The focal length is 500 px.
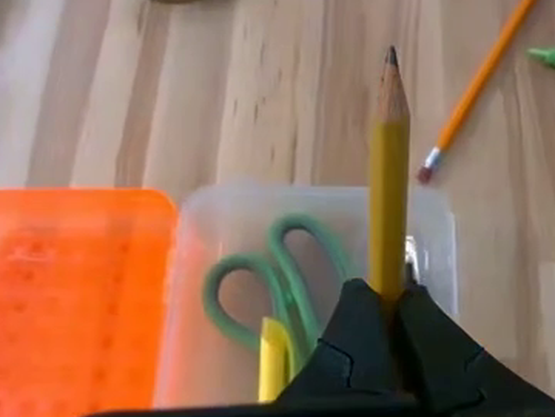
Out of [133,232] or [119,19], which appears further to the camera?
[119,19]

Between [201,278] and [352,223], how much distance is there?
80mm

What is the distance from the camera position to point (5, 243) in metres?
0.300

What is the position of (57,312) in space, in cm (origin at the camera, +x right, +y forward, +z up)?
(-11.5, 28.3, -5.6)

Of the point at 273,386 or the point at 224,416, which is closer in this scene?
the point at 224,416

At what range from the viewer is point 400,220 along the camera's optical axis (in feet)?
0.315

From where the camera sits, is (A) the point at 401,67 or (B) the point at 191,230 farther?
(A) the point at 401,67

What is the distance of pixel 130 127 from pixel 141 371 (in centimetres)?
14.8

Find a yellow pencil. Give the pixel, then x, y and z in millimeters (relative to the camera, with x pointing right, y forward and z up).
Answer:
(387,175), at (21, 94, 6)

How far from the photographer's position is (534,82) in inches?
11.18

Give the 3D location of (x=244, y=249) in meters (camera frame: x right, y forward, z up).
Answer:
(-0.016, 0.265, -0.021)

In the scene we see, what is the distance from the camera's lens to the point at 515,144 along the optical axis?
0.272m

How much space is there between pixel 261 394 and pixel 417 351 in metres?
0.172

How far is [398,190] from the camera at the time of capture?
0.309 ft

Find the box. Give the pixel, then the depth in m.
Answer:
[444,237], 0.257 m

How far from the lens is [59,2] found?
37.9cm

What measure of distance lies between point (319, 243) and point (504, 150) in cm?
12.0

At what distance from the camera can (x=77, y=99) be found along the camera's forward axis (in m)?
0.343

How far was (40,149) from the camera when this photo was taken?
13.11 inches
